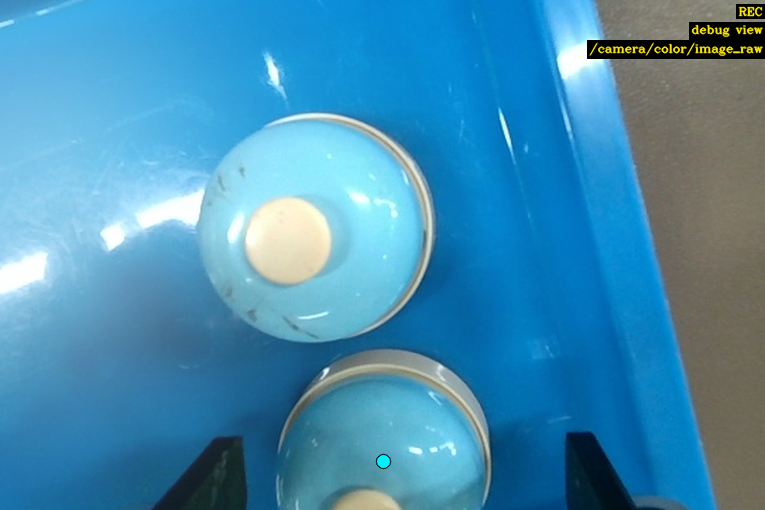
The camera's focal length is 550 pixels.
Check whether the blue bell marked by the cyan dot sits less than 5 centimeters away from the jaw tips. Yes
